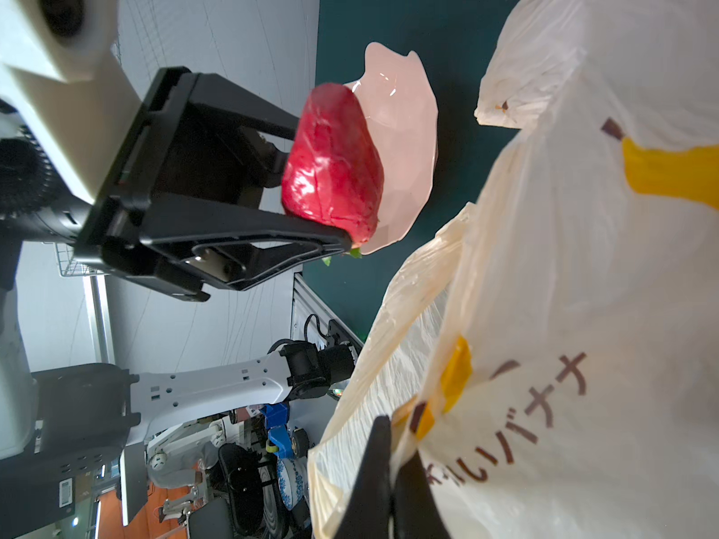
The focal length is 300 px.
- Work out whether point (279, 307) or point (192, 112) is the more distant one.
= point (279, 307)
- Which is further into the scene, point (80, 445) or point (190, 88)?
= point (80, 445)
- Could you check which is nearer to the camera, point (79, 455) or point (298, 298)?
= point (79, 455)
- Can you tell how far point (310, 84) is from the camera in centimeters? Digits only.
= 70.8
